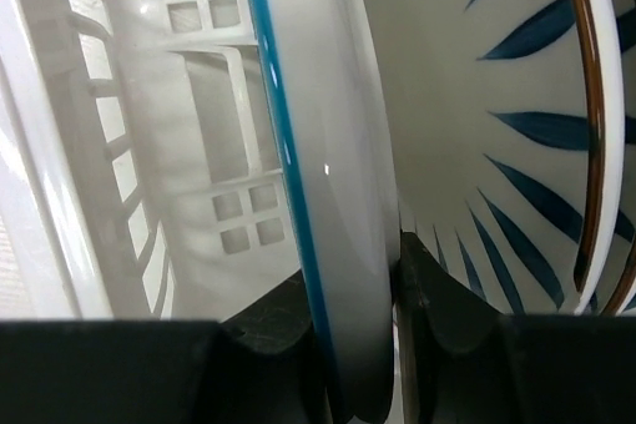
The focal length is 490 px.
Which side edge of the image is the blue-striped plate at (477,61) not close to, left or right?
left
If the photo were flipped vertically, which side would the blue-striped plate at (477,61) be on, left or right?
right
